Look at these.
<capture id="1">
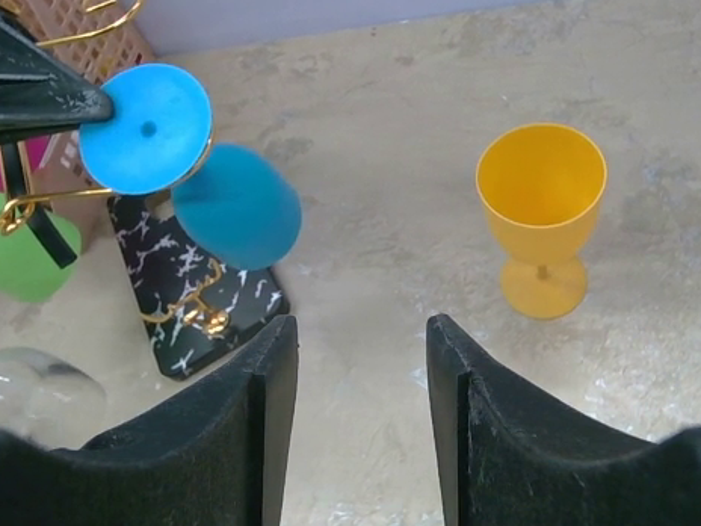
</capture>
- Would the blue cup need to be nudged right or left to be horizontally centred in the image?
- Right.
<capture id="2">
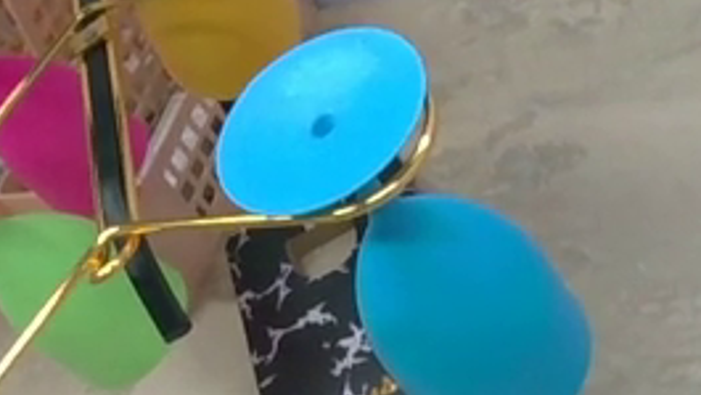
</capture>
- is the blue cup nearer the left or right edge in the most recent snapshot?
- Right.
